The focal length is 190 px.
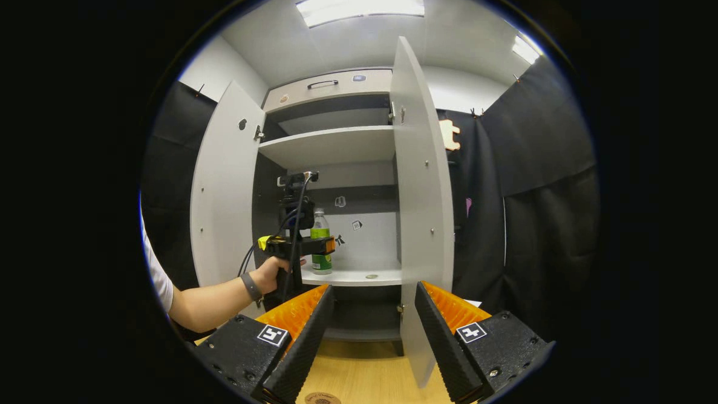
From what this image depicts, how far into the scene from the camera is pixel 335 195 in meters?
0.813

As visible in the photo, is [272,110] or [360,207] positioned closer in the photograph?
[272,110]

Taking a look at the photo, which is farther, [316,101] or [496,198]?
[496,198]

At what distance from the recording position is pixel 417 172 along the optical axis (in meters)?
0.283

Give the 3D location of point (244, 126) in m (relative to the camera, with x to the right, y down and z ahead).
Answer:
(-0.382, -0.300, 0.451)

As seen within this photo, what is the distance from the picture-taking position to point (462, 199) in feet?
2.884

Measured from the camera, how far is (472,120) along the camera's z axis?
92.1 centimetres

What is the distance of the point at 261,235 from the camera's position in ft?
1.979

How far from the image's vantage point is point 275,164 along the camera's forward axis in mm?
720

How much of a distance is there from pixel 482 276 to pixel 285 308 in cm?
113.1

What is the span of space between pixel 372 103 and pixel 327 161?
34.3cm

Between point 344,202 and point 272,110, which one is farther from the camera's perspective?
point 344,202

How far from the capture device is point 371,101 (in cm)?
54.8

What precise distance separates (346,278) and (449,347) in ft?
1.573

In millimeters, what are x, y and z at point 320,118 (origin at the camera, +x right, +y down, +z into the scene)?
(-160, -393, 657)

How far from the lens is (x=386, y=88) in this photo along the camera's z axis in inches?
18.73

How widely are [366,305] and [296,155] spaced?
71.2 cm

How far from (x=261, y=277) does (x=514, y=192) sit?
1.209m

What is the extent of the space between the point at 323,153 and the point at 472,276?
1.061m

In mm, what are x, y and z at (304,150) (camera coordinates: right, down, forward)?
(-202, -222, 633)

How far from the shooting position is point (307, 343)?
0.065 m
